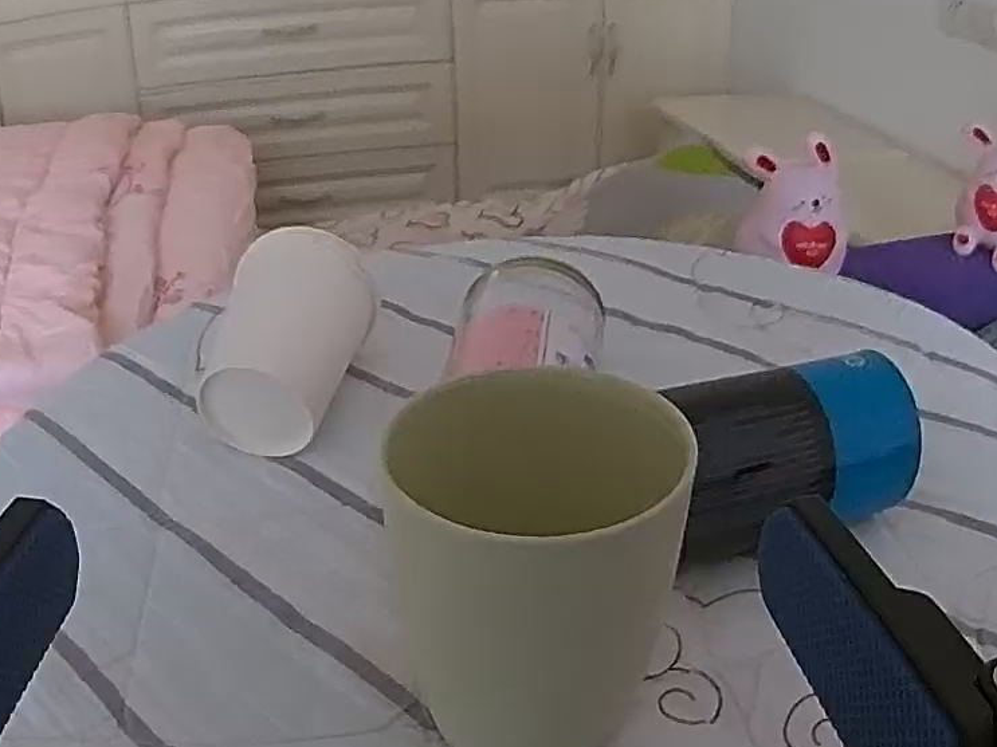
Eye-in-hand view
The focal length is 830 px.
compared to the pale green cup located at column 540, row 565, is the white paper cup located at column 285, row 354 farther from or closer to the camera?
1) farther
2) closer
-> 1
Should the pale green cup located at column 540, row 565 go down or up in the frame in order to reach the white paper cup located at column 285, row 354?
1) down
2) up
-> 2
Based on the image, is the white paper cup located at column 285, row 354 less than 3.8 centimeters across?
1) Yes
2) No
-> 2
The pale green cup located at column 540, row 565 is fixed in place; which horizontal direction should the white paper cup located at column 285, row 354 be shifted to reach it?
1) right
2) left
-> 1
